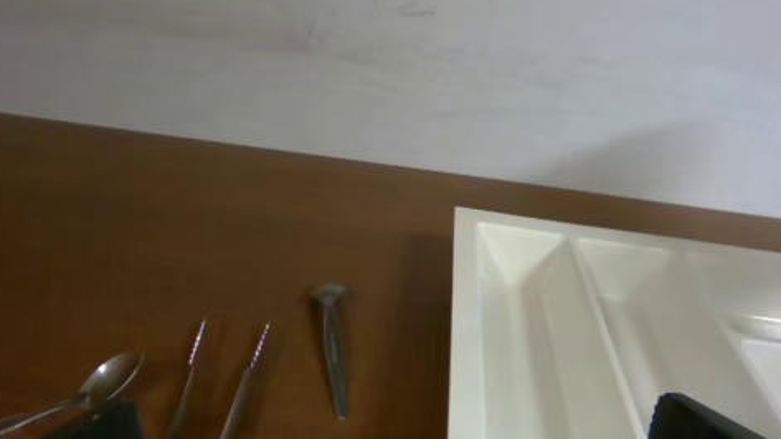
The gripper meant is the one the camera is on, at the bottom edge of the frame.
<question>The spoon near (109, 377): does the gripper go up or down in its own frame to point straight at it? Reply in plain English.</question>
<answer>Move down.</answer>
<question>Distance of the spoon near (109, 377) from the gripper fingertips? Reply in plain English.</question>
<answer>About 0.271 m straight-line.</answer>
